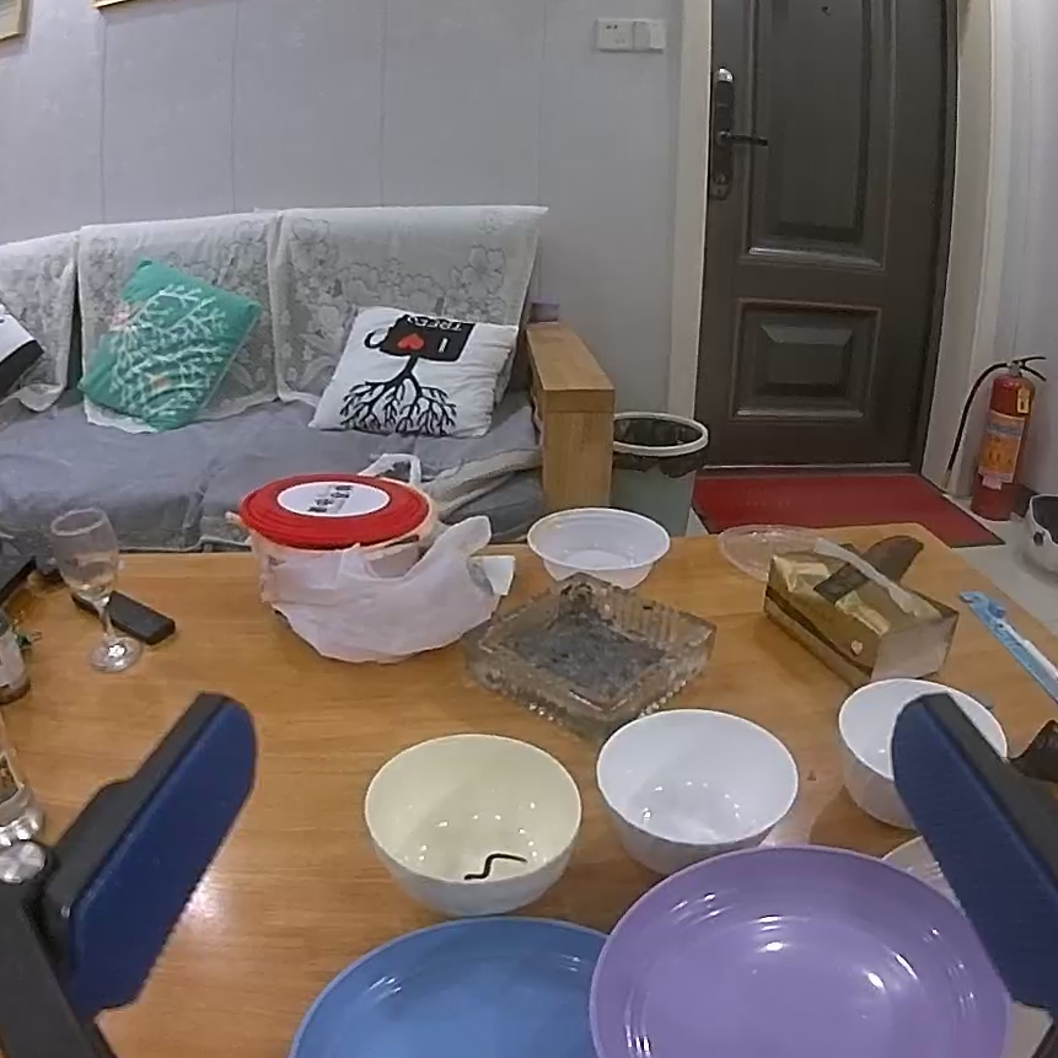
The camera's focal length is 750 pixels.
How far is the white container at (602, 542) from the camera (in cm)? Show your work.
True span ≈ 14.5 cm
Edges: (527, 540), (666, 552)
Apparent span = √((666 - 527)² + (552 - 540)²) = 140 px
Depth = focal length × true span / apparent span = 750 × 14.5 / 140 = 77.7 cm
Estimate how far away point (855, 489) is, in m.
2.29
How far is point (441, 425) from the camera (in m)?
1.54
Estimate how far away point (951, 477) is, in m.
2.27
